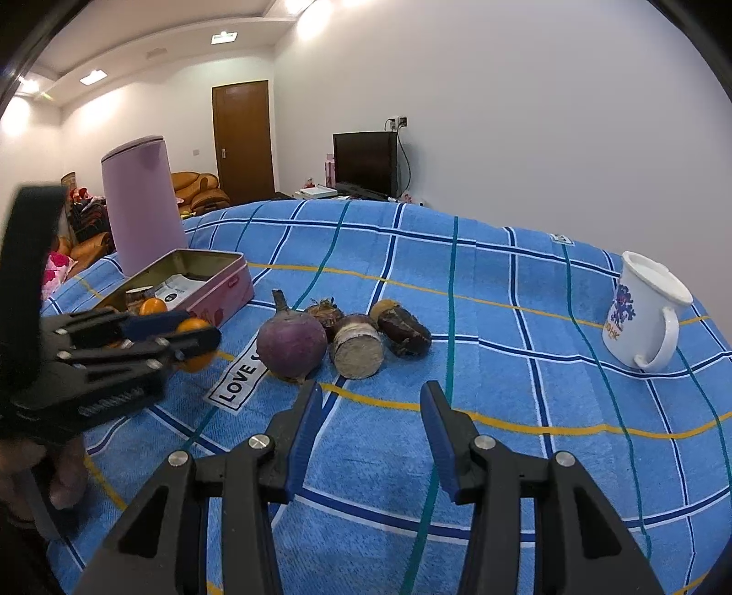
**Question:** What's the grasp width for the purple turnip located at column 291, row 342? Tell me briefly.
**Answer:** 4.9cm or so.

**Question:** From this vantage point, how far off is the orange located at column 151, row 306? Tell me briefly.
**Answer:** Around 22.4cm.

